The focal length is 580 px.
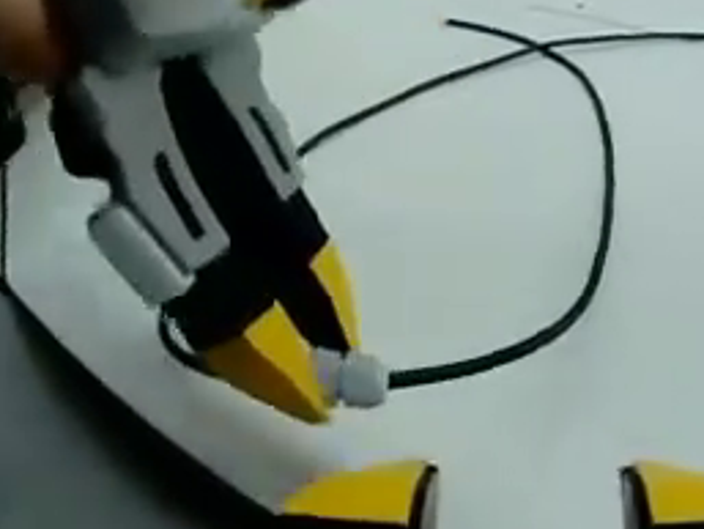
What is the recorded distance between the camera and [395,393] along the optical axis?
11.15 inches

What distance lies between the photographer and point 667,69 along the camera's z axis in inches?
17.94

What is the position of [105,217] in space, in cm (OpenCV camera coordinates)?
(-6.6, -1.0, 14.3)

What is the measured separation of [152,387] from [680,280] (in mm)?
309

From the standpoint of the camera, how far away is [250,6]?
139mm

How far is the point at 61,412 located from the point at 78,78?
0.815ft

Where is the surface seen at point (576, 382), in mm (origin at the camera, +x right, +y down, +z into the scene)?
(107, 59, 264)

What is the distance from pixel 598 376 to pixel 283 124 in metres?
0.189

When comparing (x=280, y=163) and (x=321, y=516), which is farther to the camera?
(x=280, y=163)

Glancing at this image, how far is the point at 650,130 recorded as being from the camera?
392 millimetres

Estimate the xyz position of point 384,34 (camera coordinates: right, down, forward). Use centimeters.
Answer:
(2.6, -24.1, 58.1)

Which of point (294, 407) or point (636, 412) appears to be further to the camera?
point (636, 412)

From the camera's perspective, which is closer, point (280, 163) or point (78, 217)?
point (280, 163)

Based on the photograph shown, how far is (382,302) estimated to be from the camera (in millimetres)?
326

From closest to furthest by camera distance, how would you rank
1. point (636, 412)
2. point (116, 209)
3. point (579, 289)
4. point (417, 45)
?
point (116, 209), point (636, 412), point (579, 289), point (417, 45)

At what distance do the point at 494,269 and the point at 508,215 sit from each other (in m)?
0.048

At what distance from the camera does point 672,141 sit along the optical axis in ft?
1.244

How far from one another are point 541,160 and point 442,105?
11.0 centimetres

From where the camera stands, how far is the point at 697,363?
25.2cm

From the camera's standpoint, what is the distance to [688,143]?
374 millimetres

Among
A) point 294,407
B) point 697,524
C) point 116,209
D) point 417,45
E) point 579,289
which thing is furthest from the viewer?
point 417,45

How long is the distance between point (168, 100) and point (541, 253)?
23.1 cm

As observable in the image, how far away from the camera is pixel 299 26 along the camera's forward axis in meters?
0.635
